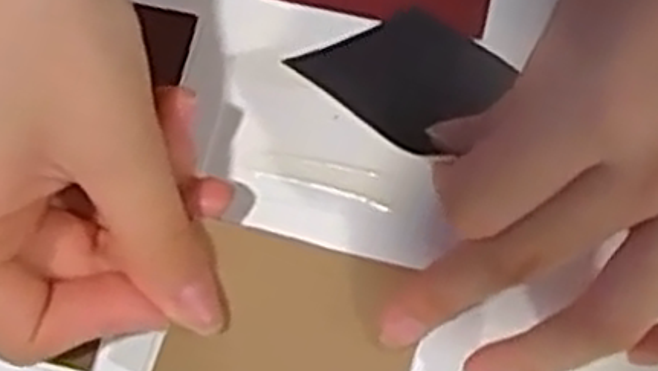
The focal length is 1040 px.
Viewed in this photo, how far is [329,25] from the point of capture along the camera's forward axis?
0.31 metres

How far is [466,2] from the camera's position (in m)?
0.31

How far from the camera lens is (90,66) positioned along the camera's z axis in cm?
24.4

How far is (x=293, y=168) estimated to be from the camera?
0.971 feet

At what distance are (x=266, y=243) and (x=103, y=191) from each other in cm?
5.5

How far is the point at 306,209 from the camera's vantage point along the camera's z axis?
0.29m

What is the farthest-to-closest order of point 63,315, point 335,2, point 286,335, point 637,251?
point 335,2, point 286,335, point 63,315, point 637,251

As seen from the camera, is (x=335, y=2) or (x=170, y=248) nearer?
(x=170, y=248)

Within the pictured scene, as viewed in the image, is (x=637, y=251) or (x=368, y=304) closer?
(x=637, y=251)

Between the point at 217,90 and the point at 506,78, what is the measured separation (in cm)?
8.3

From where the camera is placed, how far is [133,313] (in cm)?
26.5

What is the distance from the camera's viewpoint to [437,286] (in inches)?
10.37

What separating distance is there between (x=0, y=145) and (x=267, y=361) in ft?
0.30

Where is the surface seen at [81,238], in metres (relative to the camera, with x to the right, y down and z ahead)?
(-0.063, 0.014, 0.271)

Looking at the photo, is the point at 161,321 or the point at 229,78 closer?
the point at 161,321

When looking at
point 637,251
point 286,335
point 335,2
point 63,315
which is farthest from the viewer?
point 335,2

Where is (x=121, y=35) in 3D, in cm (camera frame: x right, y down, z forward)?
(-4.8, -3.5, 24.9)

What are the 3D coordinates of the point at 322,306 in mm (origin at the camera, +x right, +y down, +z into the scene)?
(-2, 33, 285)

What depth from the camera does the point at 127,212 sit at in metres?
0.26

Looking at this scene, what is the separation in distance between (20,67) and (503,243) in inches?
4.59

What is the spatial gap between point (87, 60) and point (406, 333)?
0.10 m

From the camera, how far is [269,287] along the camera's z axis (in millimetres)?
288

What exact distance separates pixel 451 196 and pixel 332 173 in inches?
2.28
